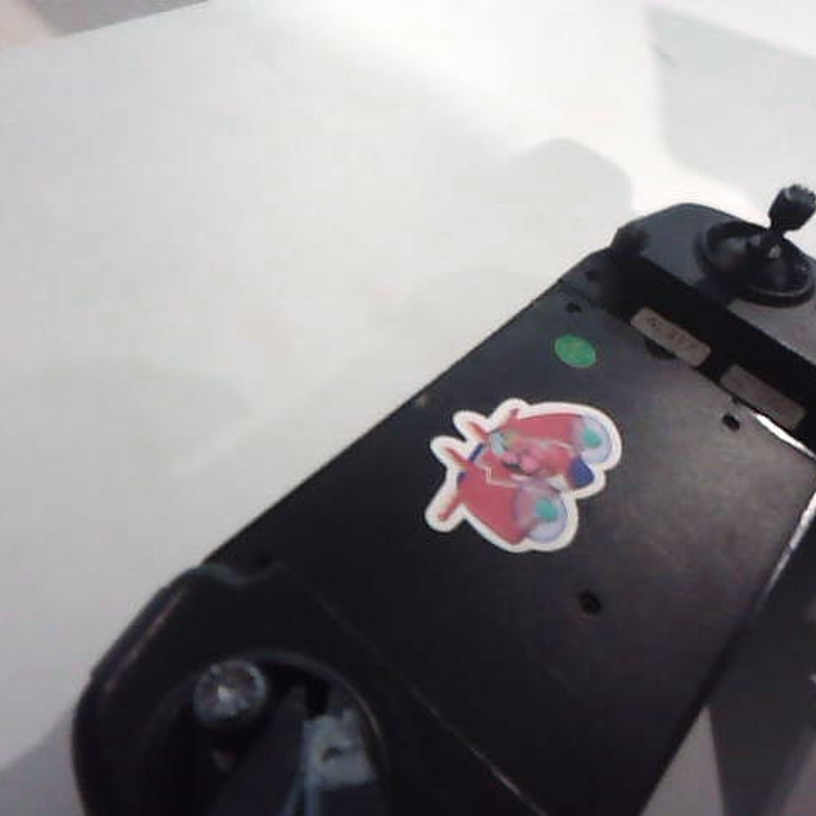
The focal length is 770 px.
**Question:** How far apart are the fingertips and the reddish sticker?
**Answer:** 3.2 inches

